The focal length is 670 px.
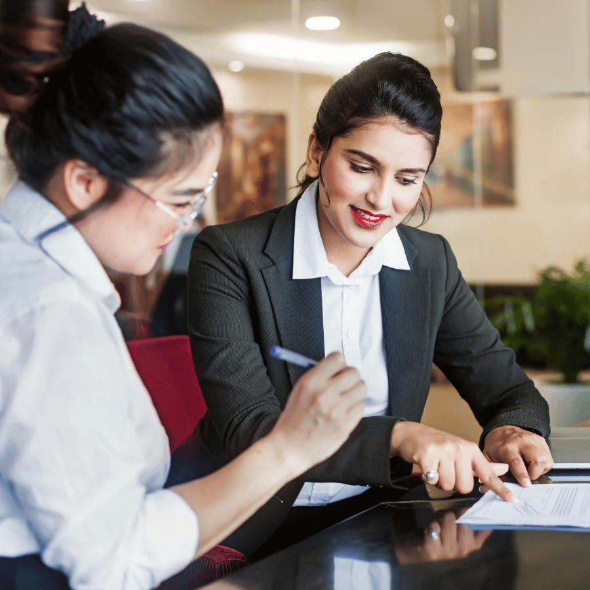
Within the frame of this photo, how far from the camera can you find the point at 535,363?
395cm

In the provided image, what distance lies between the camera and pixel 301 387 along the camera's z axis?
2.85 ft

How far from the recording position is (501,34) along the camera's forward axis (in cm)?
397

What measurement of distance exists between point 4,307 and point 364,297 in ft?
3.05

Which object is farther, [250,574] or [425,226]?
[425,226]

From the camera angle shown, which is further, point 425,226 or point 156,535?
point 425,226

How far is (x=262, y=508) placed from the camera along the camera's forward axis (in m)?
1.16

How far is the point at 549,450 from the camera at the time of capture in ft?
4.17

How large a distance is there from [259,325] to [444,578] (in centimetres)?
72

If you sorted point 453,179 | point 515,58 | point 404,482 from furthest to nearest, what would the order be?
1. point 453,179
2. point 515,58
3. point 404,482

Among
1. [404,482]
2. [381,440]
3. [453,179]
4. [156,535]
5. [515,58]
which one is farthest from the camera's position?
[453,179]

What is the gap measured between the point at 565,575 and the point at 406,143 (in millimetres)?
833

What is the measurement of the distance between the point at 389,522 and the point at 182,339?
80 cm

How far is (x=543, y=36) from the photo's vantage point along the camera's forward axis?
381cm

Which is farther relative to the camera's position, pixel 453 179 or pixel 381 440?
pixel 453 179

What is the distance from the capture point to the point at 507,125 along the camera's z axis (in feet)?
14.7

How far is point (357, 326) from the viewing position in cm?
148

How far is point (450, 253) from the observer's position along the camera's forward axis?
1632mm

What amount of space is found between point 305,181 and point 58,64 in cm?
88

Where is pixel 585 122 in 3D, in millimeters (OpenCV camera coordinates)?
(1819, -1079, 4195)

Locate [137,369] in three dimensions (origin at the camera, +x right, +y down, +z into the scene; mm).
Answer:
(-355, 168, 1508)

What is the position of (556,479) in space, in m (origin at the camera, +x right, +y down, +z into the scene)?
(0.46, 0.33, 1.18)

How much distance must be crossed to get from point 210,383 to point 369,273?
45cm
